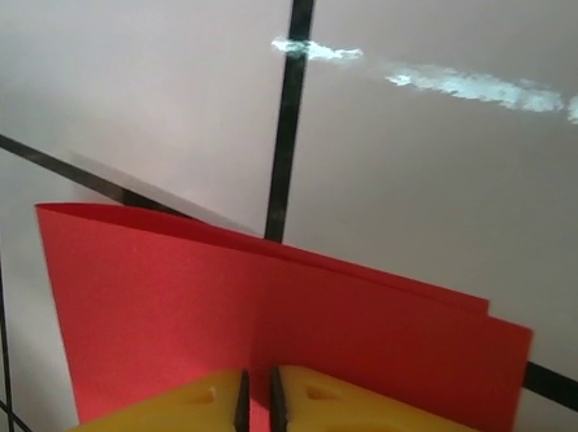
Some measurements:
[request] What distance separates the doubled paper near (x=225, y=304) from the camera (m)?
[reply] Around 0.091 m
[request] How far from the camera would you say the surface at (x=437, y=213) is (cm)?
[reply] Around 7.1 cm
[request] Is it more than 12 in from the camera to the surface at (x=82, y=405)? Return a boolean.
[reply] False
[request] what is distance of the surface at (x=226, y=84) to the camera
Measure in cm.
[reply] Around 8.5 cm
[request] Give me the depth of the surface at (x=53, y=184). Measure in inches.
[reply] Around 4.9 in
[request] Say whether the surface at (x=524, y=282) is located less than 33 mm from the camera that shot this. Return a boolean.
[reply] False
